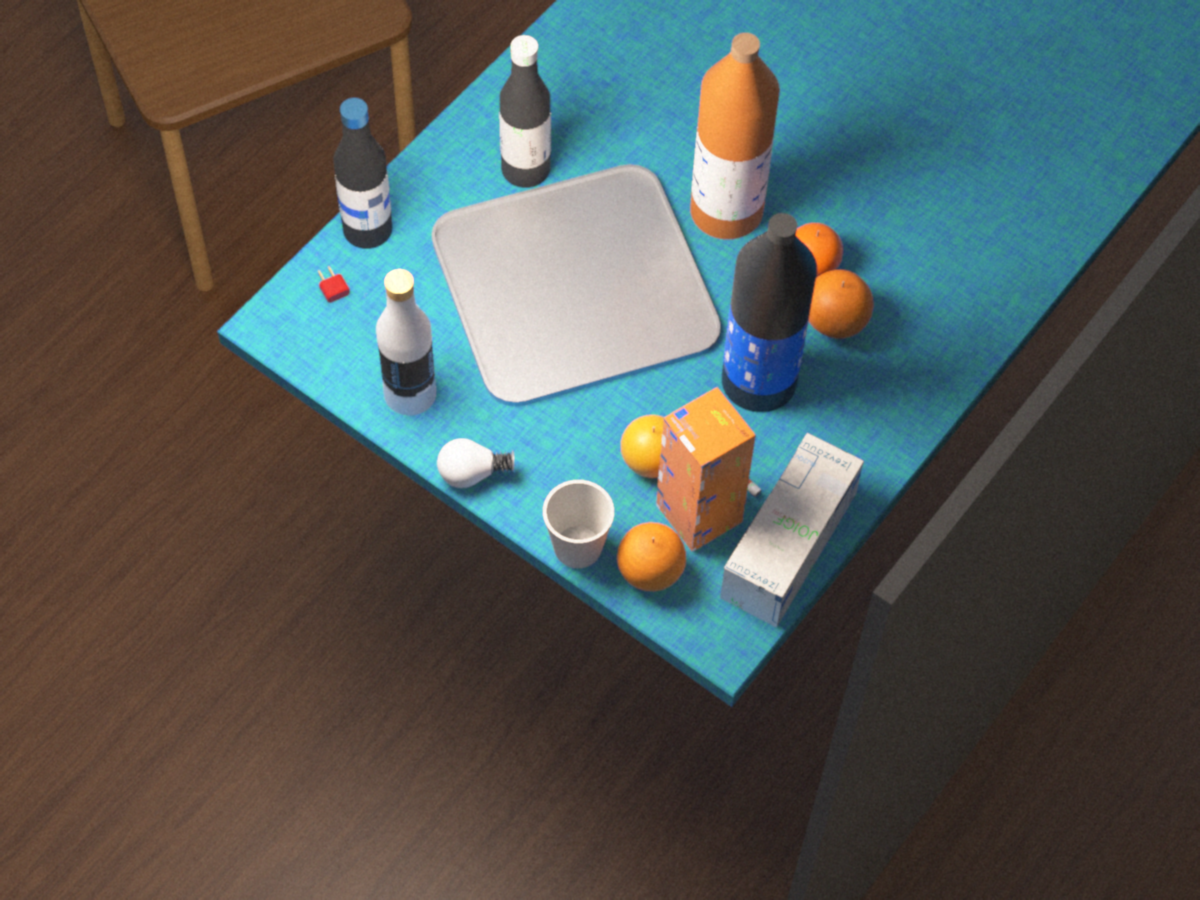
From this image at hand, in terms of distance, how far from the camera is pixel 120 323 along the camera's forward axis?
3.806 m

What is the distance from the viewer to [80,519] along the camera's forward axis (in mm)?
3628

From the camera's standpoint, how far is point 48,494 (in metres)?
3.648

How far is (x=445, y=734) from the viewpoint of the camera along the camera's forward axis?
11.363 ft

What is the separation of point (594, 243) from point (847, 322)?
0.326 meters

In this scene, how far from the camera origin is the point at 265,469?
367.8 centimetres

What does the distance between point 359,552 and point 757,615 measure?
1.203 m

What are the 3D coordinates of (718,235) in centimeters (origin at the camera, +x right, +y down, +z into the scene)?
(14.2, -25.6, 278.3)

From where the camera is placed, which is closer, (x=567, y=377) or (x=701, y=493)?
(x=701, y=493)

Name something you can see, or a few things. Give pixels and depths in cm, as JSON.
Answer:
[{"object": "bulb", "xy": [470, 463], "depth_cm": 257.3}, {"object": "bottle", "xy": [768, 317], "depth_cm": 249.6}]

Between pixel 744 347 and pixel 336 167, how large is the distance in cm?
51.3

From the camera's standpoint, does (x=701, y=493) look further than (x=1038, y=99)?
No

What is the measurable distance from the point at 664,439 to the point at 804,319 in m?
0.210

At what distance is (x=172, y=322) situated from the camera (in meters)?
3.809

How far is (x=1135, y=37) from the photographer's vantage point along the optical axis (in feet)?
9.688

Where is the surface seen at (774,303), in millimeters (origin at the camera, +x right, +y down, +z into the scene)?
(185, -155, 2471)

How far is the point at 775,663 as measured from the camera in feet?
11.585
